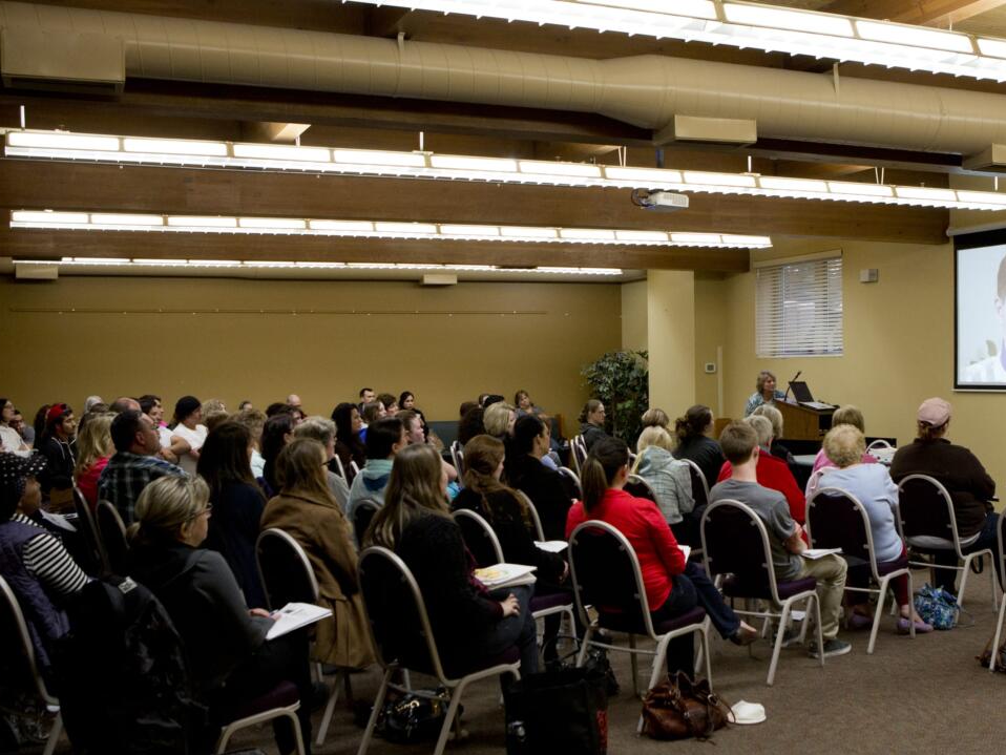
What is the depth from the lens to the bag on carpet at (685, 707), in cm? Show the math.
Edge pixels: (640, 711), (729, 711)
Actual span parallel to the image plane ≈ 34.6 cm
Apparent span = 729 - 640 = 89 px
Focal length ≈ 1050 px
Depth = focal length * actual span / apparent span = 1050 * 34.6 / 89 = 408.2 cm
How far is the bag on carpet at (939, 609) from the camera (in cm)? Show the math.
Edge pixels: (936, 587), (936, 630)
Actual span parallel to the image plane ≈ 23.5 cm
Apparent span = 630 - 587 = 43 px
Depth = focal length * actual span / apparent span = 1050 * 23.5 / 43 = 573.8 cm
